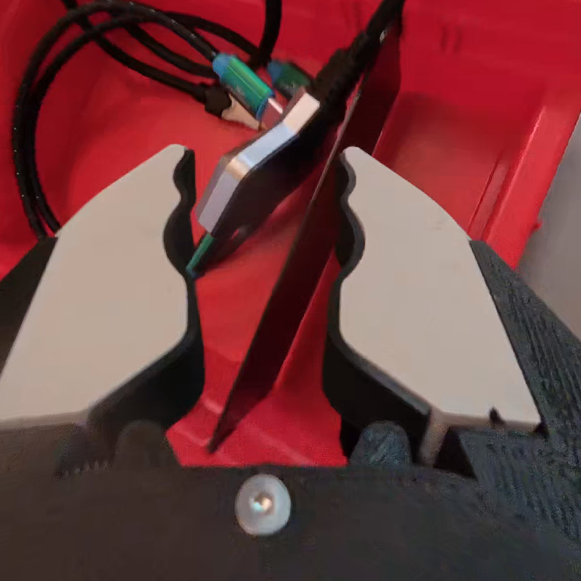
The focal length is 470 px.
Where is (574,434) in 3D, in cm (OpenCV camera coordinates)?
(3.6, 1.7, 6.8)

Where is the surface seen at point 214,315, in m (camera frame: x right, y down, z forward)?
(-0.046, 0.011, 0.286)

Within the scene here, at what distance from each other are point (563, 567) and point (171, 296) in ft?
0.195

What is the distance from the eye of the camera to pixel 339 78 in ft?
0.563

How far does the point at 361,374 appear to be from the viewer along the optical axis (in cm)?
7.4

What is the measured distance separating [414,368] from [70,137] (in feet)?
1.011

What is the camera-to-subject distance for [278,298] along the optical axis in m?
0.199

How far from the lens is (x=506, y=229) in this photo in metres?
0.195

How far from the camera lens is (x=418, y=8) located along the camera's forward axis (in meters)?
0.171

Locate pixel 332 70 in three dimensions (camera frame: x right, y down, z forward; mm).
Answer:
(17, -88, 172)

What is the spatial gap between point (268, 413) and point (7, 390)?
0.195 meters

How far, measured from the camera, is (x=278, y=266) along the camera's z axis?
0.273 meters

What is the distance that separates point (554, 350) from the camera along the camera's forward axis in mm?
78

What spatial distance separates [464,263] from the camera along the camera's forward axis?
0.296ft

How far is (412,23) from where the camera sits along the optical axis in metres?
0.182

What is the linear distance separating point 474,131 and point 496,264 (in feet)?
0.581
